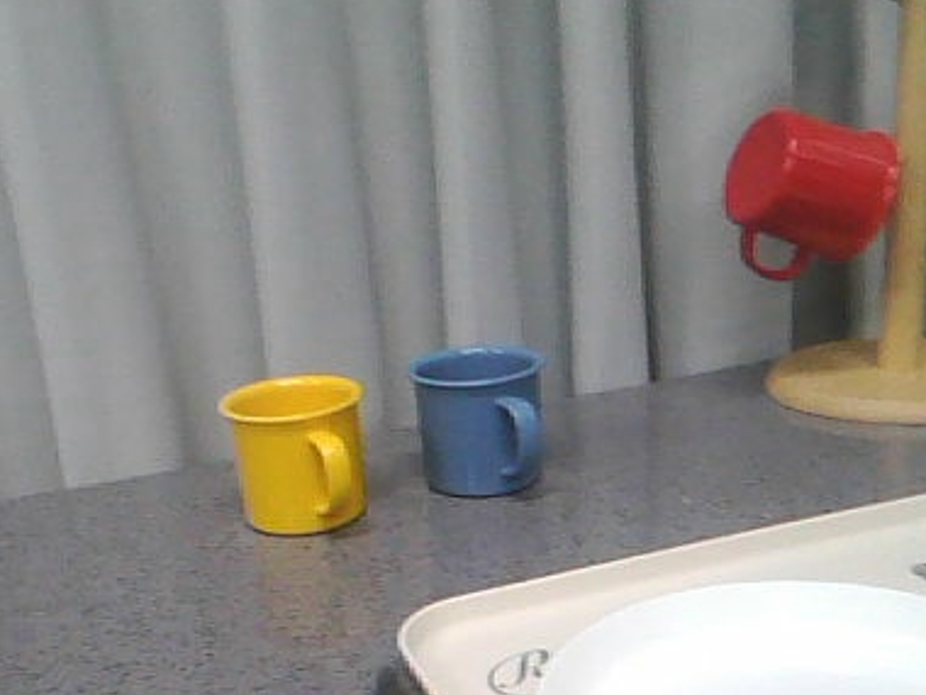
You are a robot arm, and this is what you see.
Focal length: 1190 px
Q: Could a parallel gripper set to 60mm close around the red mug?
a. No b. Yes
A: a. No
